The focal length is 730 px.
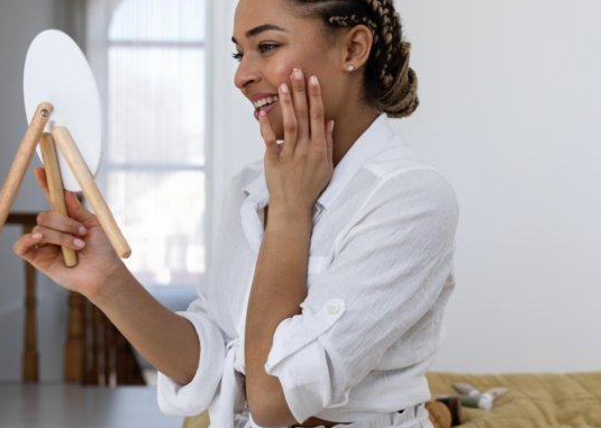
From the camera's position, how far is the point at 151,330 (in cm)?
101

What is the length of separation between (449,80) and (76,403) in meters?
2.24

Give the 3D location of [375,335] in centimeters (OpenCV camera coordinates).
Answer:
(9, 14, 83)

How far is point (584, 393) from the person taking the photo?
2.01 m

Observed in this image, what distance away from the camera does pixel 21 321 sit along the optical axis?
5125mm

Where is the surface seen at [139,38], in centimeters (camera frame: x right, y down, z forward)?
(-142, -155, 645)

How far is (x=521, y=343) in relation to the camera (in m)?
2.79

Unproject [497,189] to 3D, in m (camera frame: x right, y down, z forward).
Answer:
(0.73, -0.09, 2.72)

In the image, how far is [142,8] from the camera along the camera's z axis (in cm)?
644

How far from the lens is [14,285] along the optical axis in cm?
511

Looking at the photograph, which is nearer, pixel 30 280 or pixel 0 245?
pixel 30 280

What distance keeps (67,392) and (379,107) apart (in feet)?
9.74

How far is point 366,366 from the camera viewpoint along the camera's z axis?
84 cm

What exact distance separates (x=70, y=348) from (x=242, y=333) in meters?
3.25

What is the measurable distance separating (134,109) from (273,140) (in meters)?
5.75

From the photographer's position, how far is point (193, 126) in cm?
651

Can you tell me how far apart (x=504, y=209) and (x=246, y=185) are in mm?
1758

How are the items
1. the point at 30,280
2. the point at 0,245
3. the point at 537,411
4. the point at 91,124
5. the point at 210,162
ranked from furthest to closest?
the point at 0,245, the point at 30,280, the point at 210,162, the point at 537,411, the point at 91,124

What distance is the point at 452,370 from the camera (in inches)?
111

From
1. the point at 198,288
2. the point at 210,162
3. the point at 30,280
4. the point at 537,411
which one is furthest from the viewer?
the point at 30,280

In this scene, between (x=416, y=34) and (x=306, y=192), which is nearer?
(x=306, y=192)

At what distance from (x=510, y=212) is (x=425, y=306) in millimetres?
1946

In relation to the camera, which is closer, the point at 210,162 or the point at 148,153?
the point at 210,162
